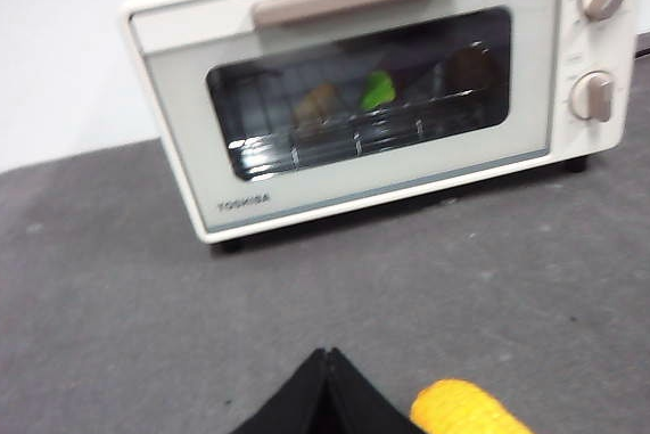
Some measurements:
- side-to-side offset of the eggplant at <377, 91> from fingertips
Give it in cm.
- Right by 3.8 cm.
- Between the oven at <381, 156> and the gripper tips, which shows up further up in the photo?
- The oven at <381, 156>.
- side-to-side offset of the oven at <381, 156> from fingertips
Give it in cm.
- Right by 4.3 cm.
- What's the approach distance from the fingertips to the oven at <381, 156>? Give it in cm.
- 31.2 cm.
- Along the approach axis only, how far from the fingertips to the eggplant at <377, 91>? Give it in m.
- 0.312 m.
